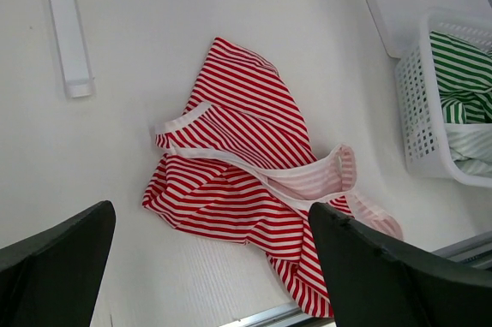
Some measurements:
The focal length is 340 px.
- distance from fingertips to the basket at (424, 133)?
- 428 mm.
